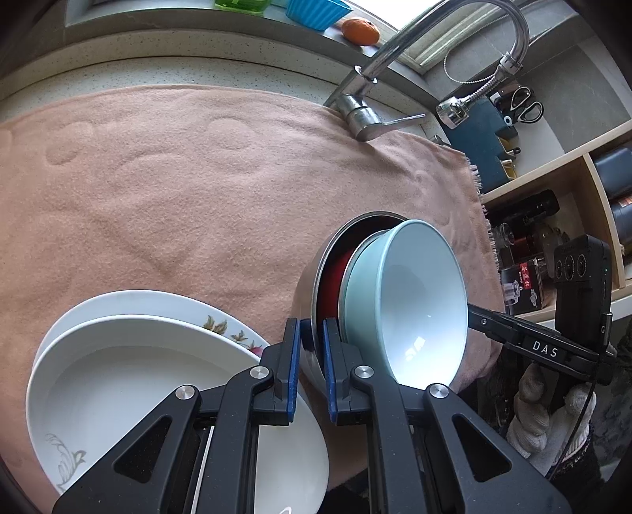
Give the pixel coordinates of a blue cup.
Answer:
(316,12)

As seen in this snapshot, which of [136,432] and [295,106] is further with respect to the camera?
[295,106]

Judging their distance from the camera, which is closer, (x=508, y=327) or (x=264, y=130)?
(x=508, y=327)

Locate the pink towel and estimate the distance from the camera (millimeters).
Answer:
(197,189), 167 millimeters

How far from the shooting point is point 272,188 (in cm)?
20.1

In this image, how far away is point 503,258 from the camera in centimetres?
45.8

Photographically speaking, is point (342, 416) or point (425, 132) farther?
point (425, 132)

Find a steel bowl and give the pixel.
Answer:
(306, 288)

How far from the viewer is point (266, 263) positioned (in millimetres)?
181

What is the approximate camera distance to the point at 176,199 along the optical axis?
6.16 inches

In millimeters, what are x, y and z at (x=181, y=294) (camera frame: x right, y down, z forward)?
(-87, 21, 145)

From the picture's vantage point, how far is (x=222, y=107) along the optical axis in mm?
200

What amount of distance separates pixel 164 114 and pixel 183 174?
7.8 centimetres

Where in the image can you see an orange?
(360, 30)

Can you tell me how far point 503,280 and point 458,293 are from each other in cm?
41.9

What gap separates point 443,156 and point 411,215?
229 millimetres

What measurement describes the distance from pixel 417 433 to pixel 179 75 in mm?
412

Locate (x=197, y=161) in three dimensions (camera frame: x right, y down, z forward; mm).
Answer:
(-94, -84, 173)

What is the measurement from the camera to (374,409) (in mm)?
60

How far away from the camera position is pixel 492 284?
398mm

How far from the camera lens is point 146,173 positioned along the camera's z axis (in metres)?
0.15

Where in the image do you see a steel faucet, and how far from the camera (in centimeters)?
[367,115], 25.1 centimeters
